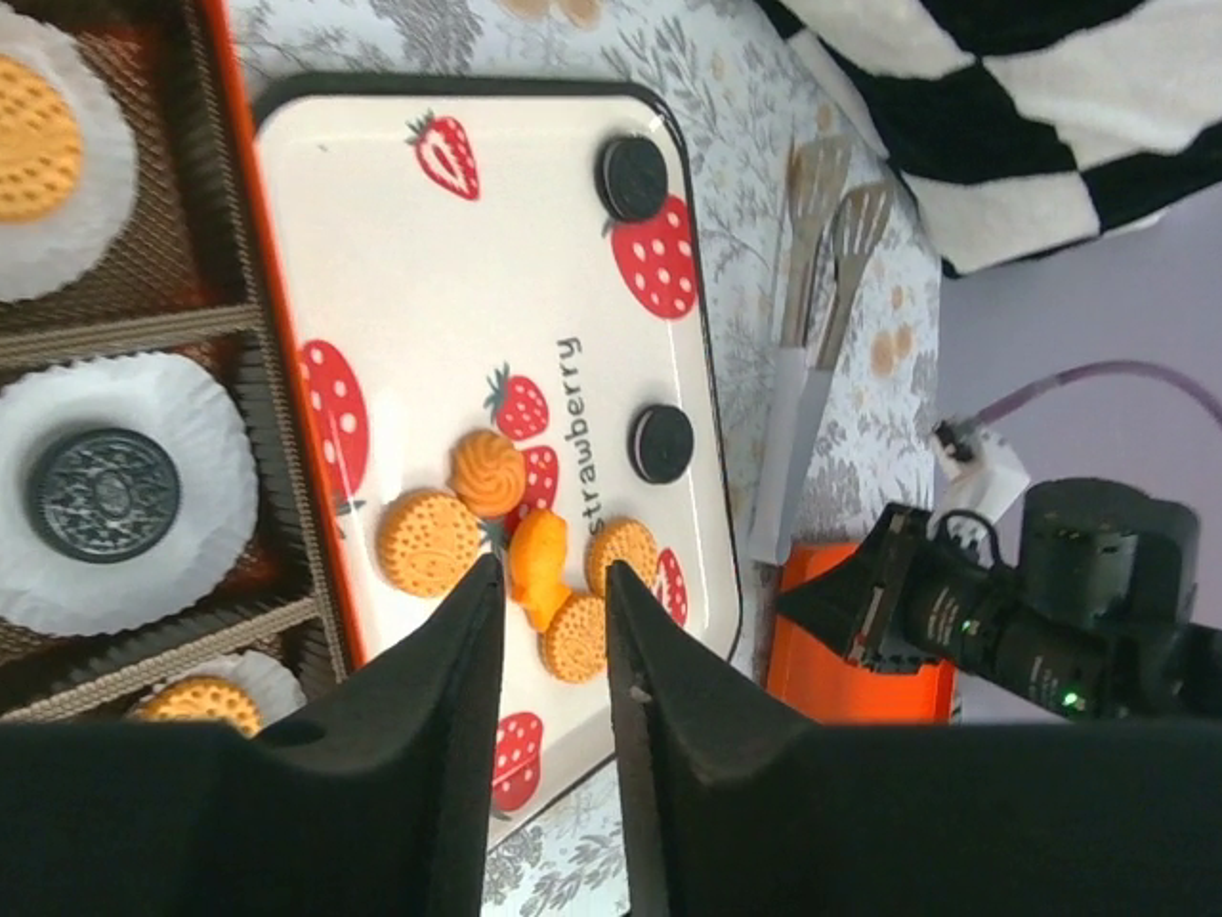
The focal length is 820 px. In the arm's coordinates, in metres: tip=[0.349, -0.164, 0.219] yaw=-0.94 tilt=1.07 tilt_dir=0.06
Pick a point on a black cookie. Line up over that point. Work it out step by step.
Black cookie: at (102, 488)
Where the gripper would land: (176, 502)
Error right in the picture ≈ -0.024 m
Error up in the picture ≈ 0.006 m
Picture right, in the arm's axes = (cos(yaw), sin(yaw)) = (cos(-0.94), sin(-0.94)) = (0.590, -0.808)
Picture up, in the arm's axes = (-sin(yaw), cos(yaw)) = (0.808, 0.590)
Move = error right × picture right + error up × picture up = -0.024 × (0.590, -0.808) + 0.006 × (0.808, 0.590) = (-0.009, 0.023) m
Goal = tip + move = (0.349, -0.164) + (-0.009, 0.023) = (0.340, -0.141) m
Distance to move = √((-0.009)² + 0.023²) = 0.025 m
Lined up to begin with (within 0.02 m)? 0.025 ≥ 0.02, so no
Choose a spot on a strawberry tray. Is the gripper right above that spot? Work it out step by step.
Strawberry tray: at (495, 306)
Where the gripper would land: (176, 502)
Error right in the picture ≈ 0.151 m
Error up in the picture ≈ 0.084 m
Picture right, in the arm's axes = (cos(yaw), sin(yaw)) = (cos(-0.94), sin(-0.94)) = (0.590, -0.808)
Picture up, in the arm's axes = (-sin(yaw), cos(yaw)) = (0.808, 0.590)
Move = error right × picture right + error up × picture up = 0.151 × (0.590, -0.808) + 0.084 × (0.808, 0.590) = (0.157, -0.072) m
Goal = tip + move = (0.349, -0.164) + (0.157, -0.072) = (0.506, -0.236) m
Distance to move = √(0.157² + (-0.072)²) = 0.173 m
Lined up (within 0.02 m)? 0.173 ≥ 0.02, so no
